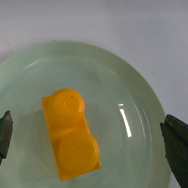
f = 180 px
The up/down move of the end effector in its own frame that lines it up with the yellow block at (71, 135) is 2 cm down.
